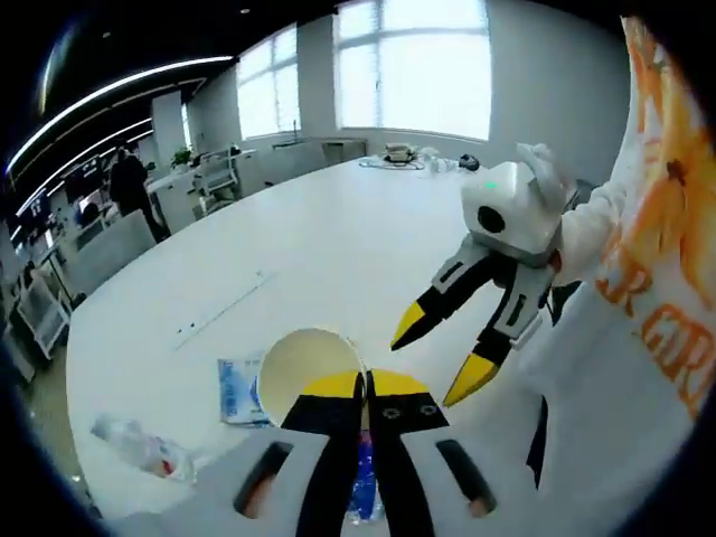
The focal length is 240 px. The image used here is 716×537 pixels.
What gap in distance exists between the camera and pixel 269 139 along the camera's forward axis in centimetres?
310.8

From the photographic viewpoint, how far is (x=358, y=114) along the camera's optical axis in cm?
227.1

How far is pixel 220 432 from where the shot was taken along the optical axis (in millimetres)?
217

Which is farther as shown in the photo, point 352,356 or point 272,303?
point 272,303

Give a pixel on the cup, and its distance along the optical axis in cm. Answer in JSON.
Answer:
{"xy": [308, 369], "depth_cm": 13.1}

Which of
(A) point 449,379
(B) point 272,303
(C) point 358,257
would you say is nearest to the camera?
(A) point 449,379

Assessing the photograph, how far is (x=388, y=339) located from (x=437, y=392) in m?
0.115

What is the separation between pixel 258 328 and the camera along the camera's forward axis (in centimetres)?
37.4

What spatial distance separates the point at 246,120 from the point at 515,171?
4437mm

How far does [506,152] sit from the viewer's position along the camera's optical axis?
5.577 ft

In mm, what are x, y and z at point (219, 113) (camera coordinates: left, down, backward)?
(2898, -3053, -3304)

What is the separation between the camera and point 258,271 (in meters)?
0.507

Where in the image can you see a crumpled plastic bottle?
[140, 448]

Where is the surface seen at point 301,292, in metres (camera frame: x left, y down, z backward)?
(0.124, 0.050, -0.448)

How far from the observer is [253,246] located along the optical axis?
59.5 centimetres

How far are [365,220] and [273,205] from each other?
0.398 metres

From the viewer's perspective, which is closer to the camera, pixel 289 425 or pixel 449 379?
pixel 289 425

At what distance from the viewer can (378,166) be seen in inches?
51.36

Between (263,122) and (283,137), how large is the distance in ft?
1.882
